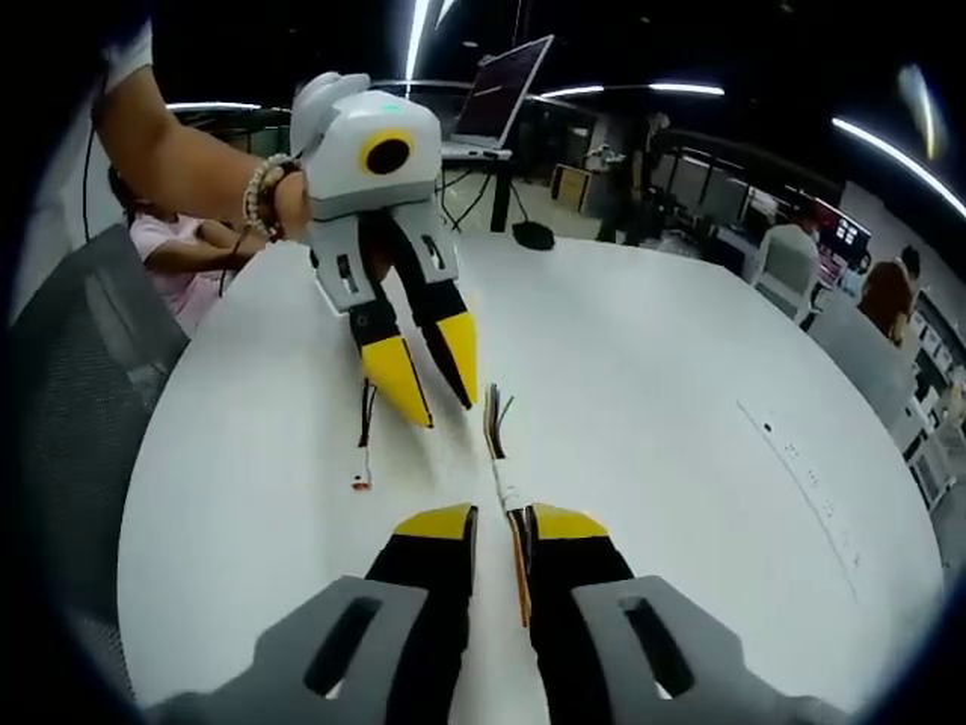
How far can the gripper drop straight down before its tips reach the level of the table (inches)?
1.9 in
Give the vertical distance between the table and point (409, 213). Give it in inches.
4.8 in
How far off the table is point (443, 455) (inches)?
0.0 in
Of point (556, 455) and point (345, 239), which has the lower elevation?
point (556, 455)
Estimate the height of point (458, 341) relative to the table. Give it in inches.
2.8 in
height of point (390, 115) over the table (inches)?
7.1 in
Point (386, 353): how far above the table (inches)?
2.9 in
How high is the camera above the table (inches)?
6.7 in
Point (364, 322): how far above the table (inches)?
3.3 in
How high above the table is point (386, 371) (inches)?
2.7 in
